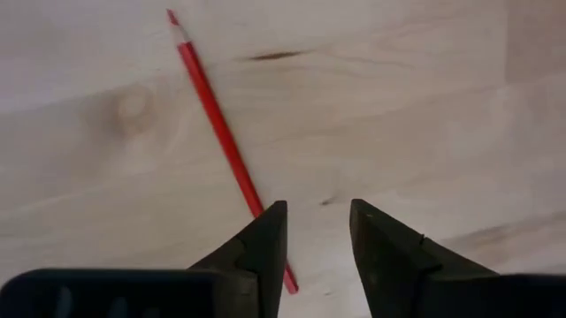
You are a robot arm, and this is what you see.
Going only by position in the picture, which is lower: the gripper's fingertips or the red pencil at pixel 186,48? The gripper's fingertips.
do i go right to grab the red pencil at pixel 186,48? No.
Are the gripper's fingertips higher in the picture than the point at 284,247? Yes.
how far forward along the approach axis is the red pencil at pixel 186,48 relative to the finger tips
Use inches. 2.3
